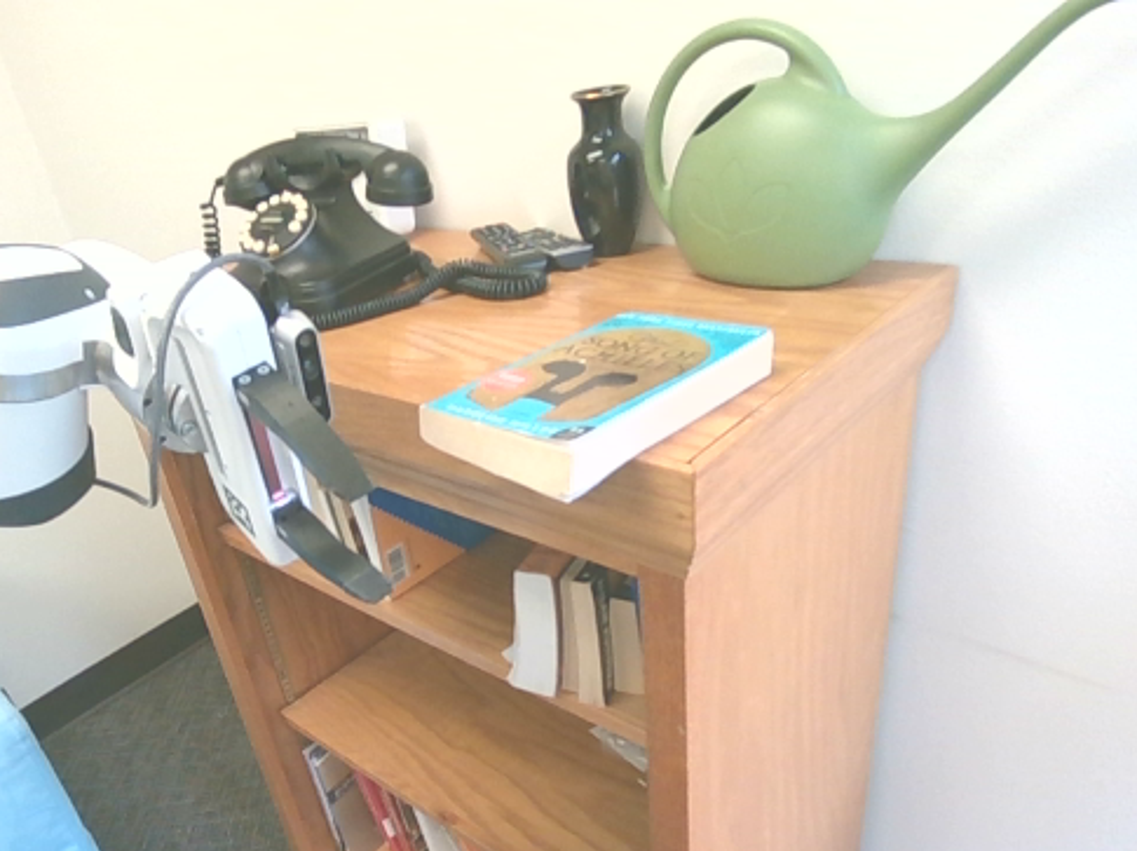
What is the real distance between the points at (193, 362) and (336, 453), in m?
0.11
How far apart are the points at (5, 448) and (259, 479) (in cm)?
16.7
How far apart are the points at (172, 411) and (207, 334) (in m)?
0.11
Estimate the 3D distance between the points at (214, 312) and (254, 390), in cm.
4.4
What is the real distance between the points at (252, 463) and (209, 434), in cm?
5.6
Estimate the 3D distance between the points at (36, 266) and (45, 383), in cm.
7.0
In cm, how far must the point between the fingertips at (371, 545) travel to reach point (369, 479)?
4.7
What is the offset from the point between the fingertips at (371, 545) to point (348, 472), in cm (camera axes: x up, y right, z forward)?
3.7, -0.9, -3.2
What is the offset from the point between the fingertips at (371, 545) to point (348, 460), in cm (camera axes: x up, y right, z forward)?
4.3, -1.0, -2.8
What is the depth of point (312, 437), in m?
0.48
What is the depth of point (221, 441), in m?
0.56
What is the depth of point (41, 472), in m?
0.60
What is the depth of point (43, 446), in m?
0.59
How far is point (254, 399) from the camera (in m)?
0.49
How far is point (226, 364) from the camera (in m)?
0.49
